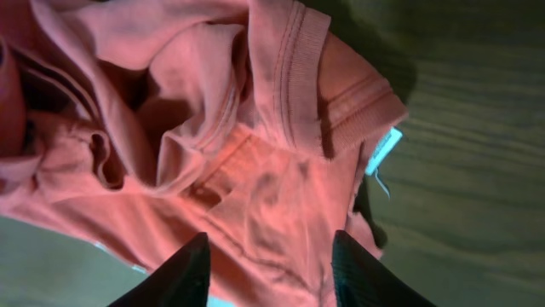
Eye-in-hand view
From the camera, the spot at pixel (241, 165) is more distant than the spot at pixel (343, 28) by 3.2 centimetres.
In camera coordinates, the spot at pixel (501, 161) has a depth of 15.8 centimetres.
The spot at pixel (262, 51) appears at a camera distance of 12.9 centimetres.
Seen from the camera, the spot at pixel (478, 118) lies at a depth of 15.3 centimetres.
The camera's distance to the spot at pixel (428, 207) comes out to 17.6 centimetres.
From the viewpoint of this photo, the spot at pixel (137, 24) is 15.4 centimetres away.
